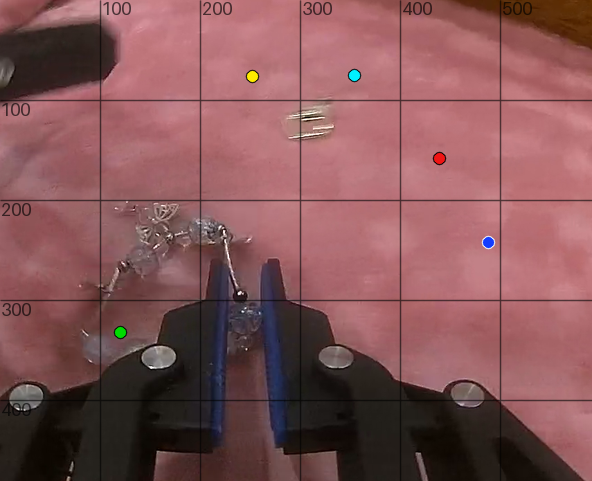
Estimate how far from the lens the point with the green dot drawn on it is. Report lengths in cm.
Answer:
12.4
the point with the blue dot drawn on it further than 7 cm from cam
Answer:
yes
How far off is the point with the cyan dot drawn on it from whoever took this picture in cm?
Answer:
18.6
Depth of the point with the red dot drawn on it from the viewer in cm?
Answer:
16.1
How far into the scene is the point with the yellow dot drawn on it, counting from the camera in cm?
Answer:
18.6
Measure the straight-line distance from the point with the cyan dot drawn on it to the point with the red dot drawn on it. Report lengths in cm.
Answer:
5.8
